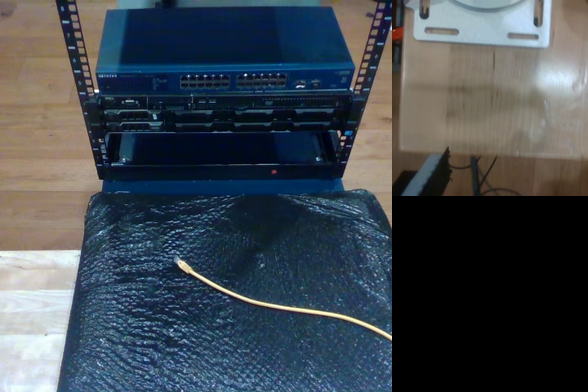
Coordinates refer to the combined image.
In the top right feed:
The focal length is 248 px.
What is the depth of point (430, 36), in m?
0.23
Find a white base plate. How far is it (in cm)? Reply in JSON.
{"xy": [482, 24], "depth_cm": 23.5}
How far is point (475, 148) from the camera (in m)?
0.25
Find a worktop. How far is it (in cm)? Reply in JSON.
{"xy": [510, 102], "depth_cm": 24.8}
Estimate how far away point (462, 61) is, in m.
0.24
